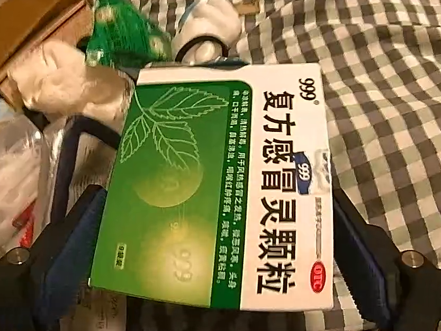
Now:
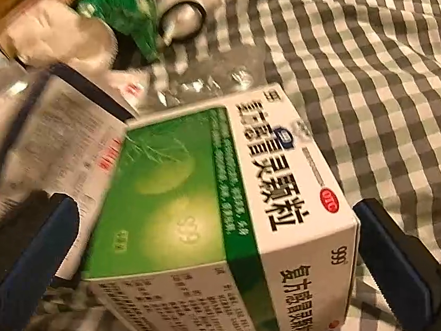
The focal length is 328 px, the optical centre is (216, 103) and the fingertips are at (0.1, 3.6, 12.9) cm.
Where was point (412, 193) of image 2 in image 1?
out of view
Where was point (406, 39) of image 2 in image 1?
out of view
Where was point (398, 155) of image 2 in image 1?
out of view
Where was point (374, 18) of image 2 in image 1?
[409, 38]
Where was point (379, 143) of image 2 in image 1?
[429, 186]
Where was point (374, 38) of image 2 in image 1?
[412, 62]
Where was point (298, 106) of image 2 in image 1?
[339, 151]
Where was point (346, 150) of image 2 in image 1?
[394, 196]
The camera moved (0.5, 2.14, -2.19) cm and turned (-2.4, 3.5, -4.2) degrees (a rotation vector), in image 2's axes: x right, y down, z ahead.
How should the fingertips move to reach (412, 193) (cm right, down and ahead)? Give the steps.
In image 1: out of view, so can't triangulate
Depth by eye ≈ 14.2 cm
Right of the camera ≈ 10.1 cm
Down from the camera ≈ 4.6 cm
From the fingertips = (right, down, depth) - fingertips = (10.1, 4.6, 14.2) - (0.1, 3.6, 12.9) = (10.0, 1.0, 1.3) cm
Would the fingertips close on that exact spot? no
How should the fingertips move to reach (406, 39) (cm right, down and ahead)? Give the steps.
In image 1: out of view, so can't triangulate
Depth by eye ≈ 21.7 cm
Right of the camera ≈ 14.6 cm
Down from the camera ≈ -4.9 cm
From the fingertips = (right, down, depth) - fingertips = (14.6, -4.9, 21.7) - (0.1, 3.6, 12.9) = (14.5, -8.5, 8.8) cm
Would the fingertips close on that exact spot? no
